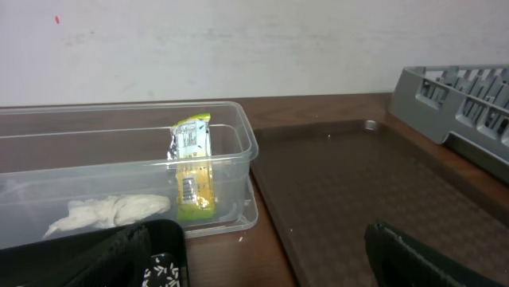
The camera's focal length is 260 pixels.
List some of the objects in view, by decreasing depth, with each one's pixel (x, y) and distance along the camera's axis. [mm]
gray dish rack: [463, 108]; 435 mm
brown tray: [321, 186]; 362 mm
clear plastic container: [50, 158]; 334 mm
yellow snack packet: [190, 136]; 314 mm
white plastic bag: [112, 211]; 252 mm
black plastic container: [19, 264]; 225 mm

